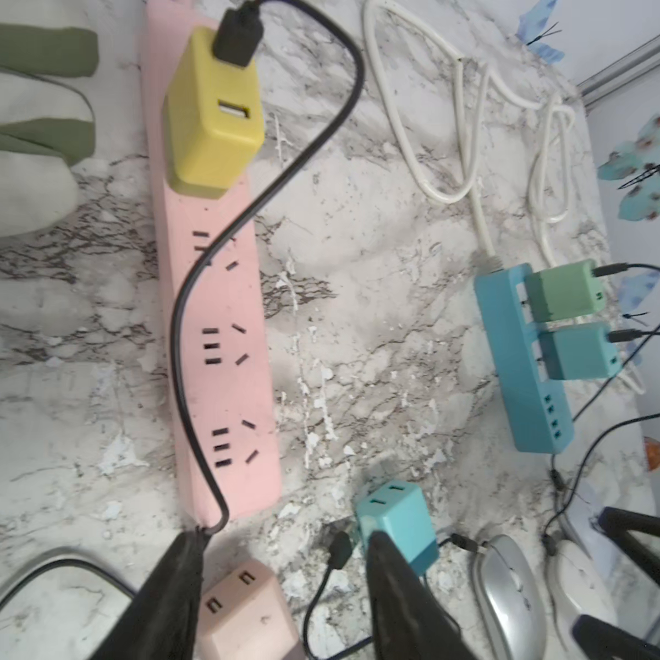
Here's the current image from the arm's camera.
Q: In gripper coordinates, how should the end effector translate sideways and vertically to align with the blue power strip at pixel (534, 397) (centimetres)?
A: 22.3 to the right, 10.1 down
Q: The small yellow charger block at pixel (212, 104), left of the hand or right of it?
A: left
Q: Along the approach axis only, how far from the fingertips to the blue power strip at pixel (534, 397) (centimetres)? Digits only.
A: 20.2
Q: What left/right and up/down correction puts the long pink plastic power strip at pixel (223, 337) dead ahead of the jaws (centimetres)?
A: 2.5 to the left, 1.2 up
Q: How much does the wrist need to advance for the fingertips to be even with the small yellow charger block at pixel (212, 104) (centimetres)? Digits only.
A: 8.7
